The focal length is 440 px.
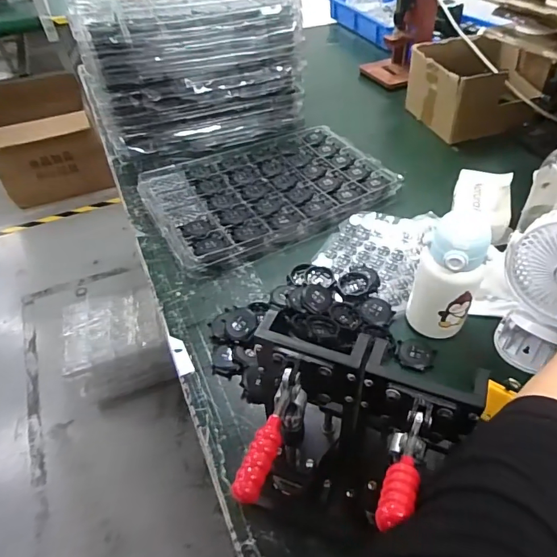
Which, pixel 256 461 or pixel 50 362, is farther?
pixel 50 362

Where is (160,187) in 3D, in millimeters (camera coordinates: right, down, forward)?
(-230, -179, 896)

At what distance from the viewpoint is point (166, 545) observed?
114.6cm

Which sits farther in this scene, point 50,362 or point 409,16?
point 50,362

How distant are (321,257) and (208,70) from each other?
0.496 metres

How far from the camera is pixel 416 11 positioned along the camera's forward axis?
116.6cm

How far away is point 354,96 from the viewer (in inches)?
63.73

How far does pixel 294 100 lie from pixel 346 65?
27.19 inches

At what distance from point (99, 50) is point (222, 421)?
2.442 feet

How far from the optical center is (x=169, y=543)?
1146 mm

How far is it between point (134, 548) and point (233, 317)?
0.882 m

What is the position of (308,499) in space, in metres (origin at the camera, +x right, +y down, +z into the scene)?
(0.032, 0.234, 0.453)

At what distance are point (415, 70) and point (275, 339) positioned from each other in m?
0.914

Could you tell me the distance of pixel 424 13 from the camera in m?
1.161

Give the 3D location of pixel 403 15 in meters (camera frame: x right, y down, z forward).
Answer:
(0.339, -0.706, 1.177)

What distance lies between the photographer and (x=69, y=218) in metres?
2.357

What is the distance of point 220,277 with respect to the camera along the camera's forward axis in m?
0.735

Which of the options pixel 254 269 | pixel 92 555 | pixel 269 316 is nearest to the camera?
pixel 269 316

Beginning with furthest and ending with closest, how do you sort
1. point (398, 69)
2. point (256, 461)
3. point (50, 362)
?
point (50, 362) → point (398, 69) → point (256, 461)

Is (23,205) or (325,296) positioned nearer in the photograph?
(325,296)

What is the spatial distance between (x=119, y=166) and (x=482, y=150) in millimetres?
804

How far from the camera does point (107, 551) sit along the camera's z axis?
115.3 centimetres

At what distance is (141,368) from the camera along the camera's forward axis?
1.487 m
